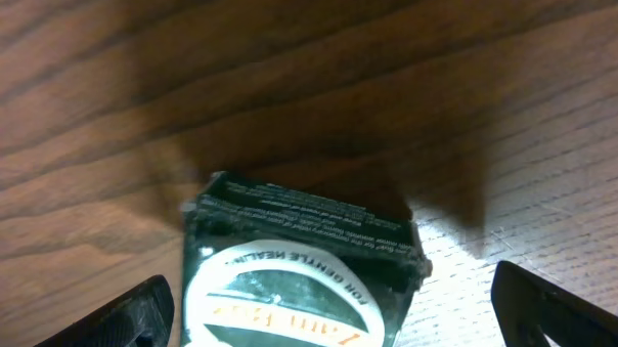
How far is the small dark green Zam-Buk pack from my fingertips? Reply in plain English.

The gap from the gripper tips to the small dark green Zam-Buk pack is around 1.7 centimetres.

